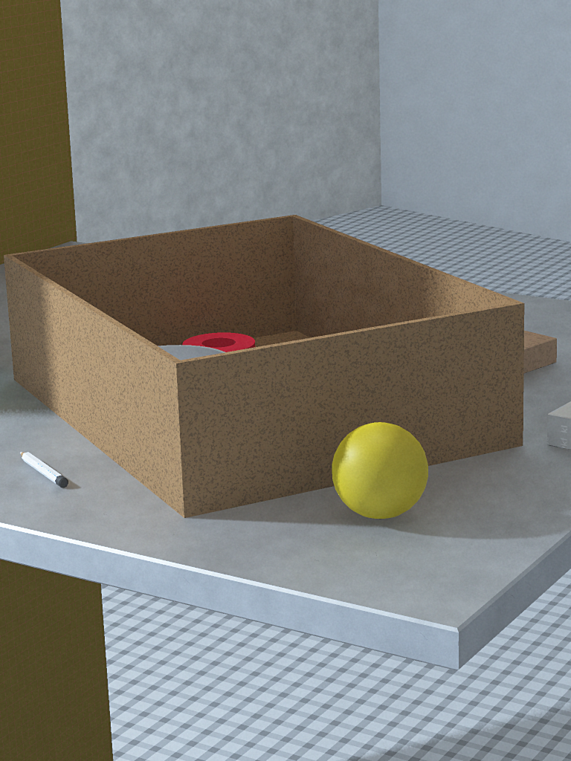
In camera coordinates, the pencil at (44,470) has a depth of 4.5 feet.
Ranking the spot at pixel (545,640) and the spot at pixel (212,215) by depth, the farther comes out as the spot at pixel (212,215).
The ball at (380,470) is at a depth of 4.1 feet.
